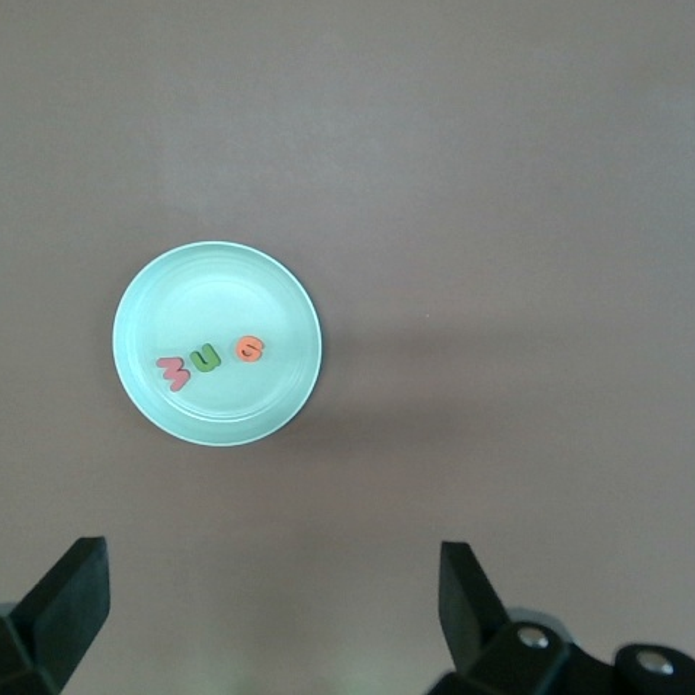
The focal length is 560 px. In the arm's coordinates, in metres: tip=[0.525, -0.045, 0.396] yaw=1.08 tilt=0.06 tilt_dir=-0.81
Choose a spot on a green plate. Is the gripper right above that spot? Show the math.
Green plate: pixel (224, 295)
Spot straight below the gripper: (308, 340)
Gap right in the picture ≈ -0.081 m
Gap up in the picture ≈ 0.043 m
Picture right, in the arm's axes = (cos(yaw), sin(yaw)) = (cos(1.08), sin(1.08)) = (0.471, 0.882)
Picture up, in the arm's axes = (-sin(yaw), cos(yaw)) = (-0.882, 0.471)
Move = gap right * picture right + gap up * picture up = -0.081 * (0.471, 0.882) + 0.043 * (-0.882, 0.471) = (-0.076, -0.051) m
Target = tip + move = (0.525, -0.045) + (-0.076, -0.051) = (0.449, -0.096) m
Length of the move = sqrt((-0.076)^2 + (-0.051)^2) = 0.092 m
Lined up (within 0.02 m)? 0.092 >= 0.02, so no
